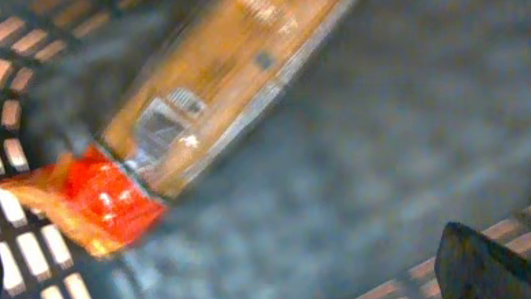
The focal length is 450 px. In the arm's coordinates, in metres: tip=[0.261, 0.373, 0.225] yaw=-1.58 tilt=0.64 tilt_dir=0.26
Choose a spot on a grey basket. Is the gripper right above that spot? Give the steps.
Grey basket: pixel (494, 107)
Going straight down, the gripper lands at: (278, 193)
Error right in the picture ≈ 0.132 m
Error up in the picture ≈ 0.054 m
Picture right, in the arm's axes = (cos(yaw), sin(yaw)) = (cos(-1.58), sin(-1.58)) = (-0.009, -1.000)
Picture up, in the arm's axes = (-sin(yaw), cos(yaw)) = (1.000, -0.009)
Move = error right × picture right + error up × picture up = 0.132 × (-0.009, -1.000) + 0.054 × (1.000, -0.009) = (0.053, -0.132) m
Goal = tip + move = (0.261, 0.373) + (0.053, -0.132) = (0.314, 0.241) m
Length of the move = √(0.053² + (-0.132)²) = 0.142 m
Lined up (within 0.02 m)? 0.142 ≥ 0.02, so no
